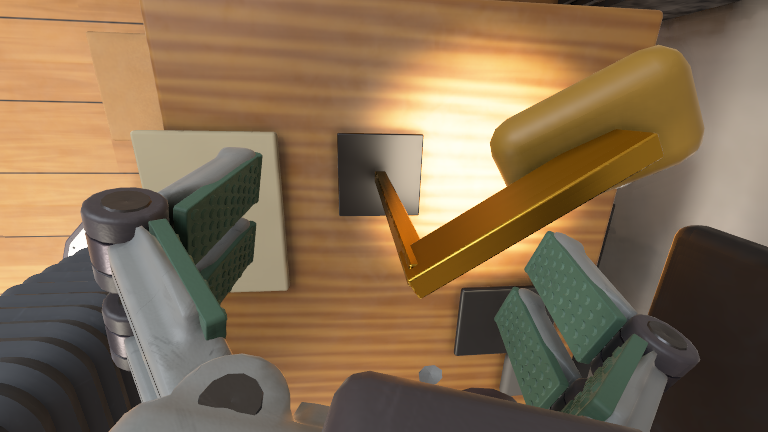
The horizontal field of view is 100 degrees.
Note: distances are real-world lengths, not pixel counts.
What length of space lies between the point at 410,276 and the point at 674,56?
0.194 meters

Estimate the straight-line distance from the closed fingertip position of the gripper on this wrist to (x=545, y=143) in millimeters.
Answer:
139

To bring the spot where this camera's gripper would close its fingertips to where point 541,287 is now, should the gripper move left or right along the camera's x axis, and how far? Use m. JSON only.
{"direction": "right", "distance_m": 0.056}

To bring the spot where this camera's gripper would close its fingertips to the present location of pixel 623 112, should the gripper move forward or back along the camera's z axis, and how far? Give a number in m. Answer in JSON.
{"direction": "forward", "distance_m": 0.059}

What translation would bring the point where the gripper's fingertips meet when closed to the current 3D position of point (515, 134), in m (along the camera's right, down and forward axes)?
(0.084, -0.066, 0.080)

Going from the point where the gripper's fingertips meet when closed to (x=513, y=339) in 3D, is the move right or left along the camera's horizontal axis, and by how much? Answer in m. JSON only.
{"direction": "right", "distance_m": 0.049}

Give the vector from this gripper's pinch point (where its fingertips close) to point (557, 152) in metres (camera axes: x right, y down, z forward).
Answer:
(0.110, -0.054, 0.076)

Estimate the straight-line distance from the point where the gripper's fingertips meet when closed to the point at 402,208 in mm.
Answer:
166

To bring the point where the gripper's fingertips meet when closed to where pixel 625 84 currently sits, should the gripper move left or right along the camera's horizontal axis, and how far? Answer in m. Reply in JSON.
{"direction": "right", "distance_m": 0.138}

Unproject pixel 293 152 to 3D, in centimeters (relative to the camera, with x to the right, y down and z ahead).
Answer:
(-12.6, -8.9, 45.3)

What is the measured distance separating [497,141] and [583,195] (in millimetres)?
68

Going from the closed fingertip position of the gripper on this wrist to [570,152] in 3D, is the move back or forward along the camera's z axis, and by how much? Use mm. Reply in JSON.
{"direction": "forward", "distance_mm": 71}

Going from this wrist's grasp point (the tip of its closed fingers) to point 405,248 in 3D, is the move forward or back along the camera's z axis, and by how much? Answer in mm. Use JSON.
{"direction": "forward", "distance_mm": 82}

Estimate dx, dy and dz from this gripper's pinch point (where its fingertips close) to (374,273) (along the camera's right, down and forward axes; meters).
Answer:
(-0.019, 0.081, 0.393)

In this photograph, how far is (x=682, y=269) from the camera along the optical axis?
0.254 m

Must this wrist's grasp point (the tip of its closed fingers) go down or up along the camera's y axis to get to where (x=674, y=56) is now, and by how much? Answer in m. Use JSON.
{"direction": "up", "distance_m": 0.102}

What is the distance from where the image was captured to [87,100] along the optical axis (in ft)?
3.553

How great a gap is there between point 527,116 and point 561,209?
70 mm

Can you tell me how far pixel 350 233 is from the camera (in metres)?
0.501

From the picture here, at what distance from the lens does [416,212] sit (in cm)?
48.9
